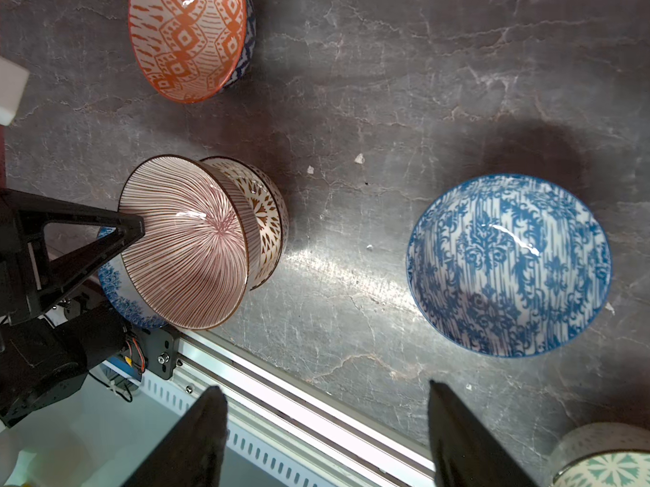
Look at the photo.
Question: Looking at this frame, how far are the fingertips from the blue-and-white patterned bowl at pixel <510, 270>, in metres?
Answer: Roughly 0.213 m.

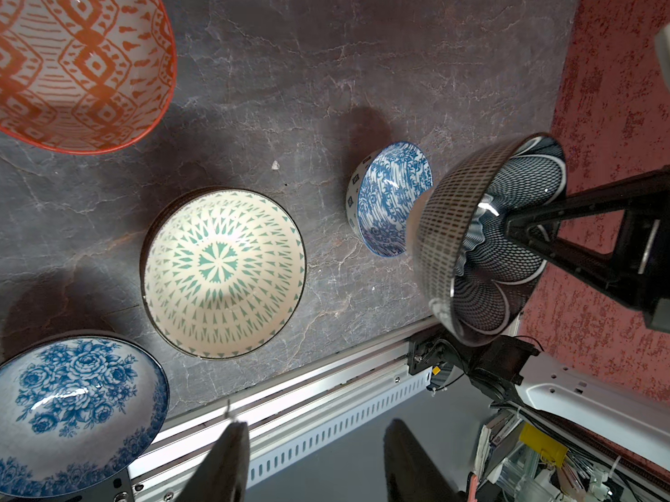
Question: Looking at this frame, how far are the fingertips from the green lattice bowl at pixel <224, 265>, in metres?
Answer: Roughly 0.189 m.

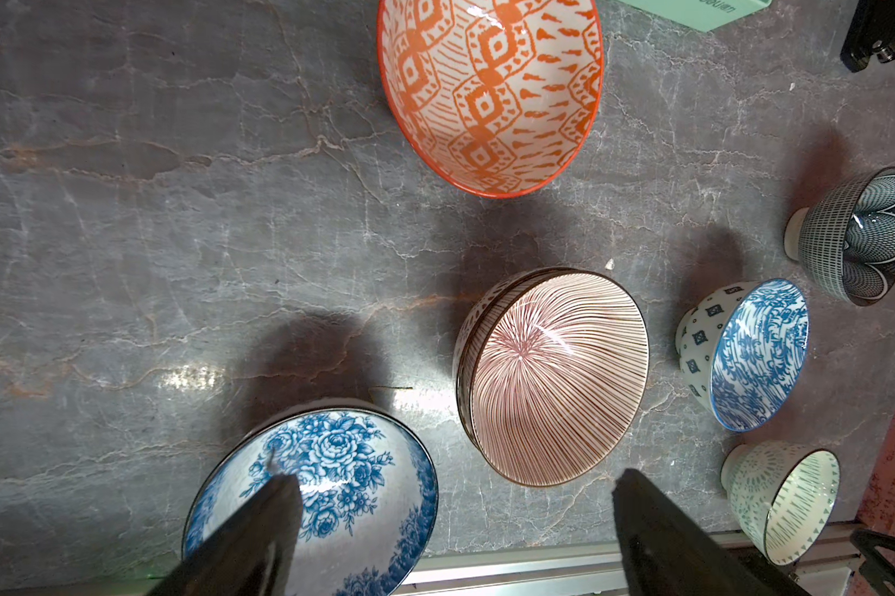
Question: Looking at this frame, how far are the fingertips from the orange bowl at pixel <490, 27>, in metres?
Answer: Roughly 0.216 m.

